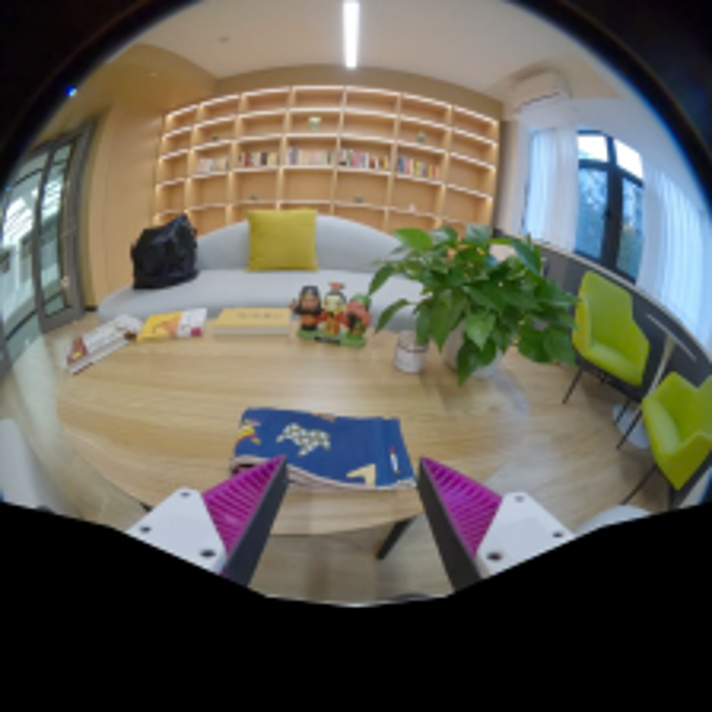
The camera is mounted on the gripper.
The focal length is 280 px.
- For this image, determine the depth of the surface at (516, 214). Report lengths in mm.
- about 2422 mm
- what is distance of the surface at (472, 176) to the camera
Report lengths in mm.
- about 2573 mm
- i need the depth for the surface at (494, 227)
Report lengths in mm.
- about 2759 mm
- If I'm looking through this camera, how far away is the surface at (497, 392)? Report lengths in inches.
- about 22.7 in
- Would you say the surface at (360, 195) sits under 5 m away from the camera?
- yes
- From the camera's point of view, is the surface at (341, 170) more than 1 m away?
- yes
